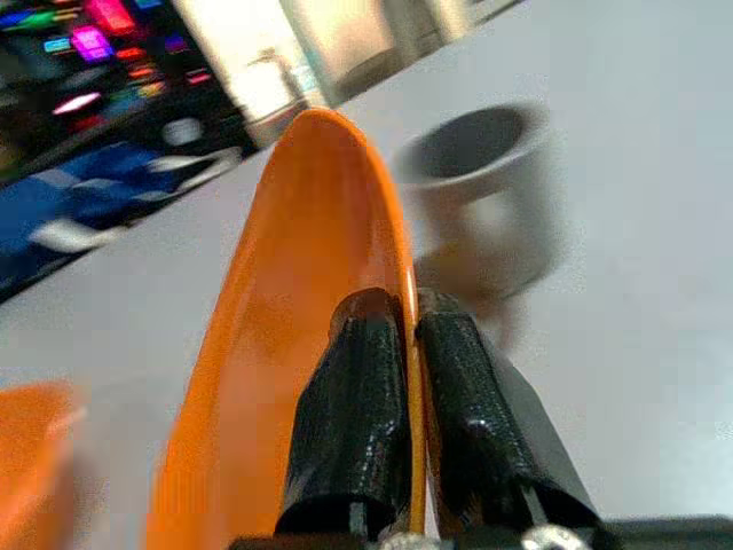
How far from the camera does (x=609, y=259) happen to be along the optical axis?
0.25 meters

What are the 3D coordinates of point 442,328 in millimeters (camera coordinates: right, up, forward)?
(13, -10, 77)

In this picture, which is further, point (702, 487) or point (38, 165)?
point (38, 165)

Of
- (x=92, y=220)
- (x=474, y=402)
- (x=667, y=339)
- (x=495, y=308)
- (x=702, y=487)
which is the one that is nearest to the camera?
(x=474, y=402)

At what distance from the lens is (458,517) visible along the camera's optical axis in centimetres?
6.4

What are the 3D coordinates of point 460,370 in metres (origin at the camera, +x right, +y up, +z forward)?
(0.014, -0.015, 0.068)

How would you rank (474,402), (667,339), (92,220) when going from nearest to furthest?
1. (474,402)
2. (667,339)
3. (92,220)

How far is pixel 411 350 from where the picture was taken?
7.8cm

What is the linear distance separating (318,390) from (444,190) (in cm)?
16.7

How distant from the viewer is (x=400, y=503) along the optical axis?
0.204ft

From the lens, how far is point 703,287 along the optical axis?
0.22m

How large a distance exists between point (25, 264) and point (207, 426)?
0.77 meters

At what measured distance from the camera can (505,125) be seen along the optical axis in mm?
254

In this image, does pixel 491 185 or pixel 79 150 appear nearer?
pixel 491 185

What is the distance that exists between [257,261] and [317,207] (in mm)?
56

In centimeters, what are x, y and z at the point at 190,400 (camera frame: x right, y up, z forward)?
(-8.4, -6.2, 22.3)

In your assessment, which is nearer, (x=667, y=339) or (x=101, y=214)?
(x=667, y=339)

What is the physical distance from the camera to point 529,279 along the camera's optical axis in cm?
25.4

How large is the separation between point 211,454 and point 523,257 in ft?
0.59

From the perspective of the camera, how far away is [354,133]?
12.4 centimetres

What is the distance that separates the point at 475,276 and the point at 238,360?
130 mm

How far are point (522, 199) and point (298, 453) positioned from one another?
19.2 cm

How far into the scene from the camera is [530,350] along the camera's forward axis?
0.23m
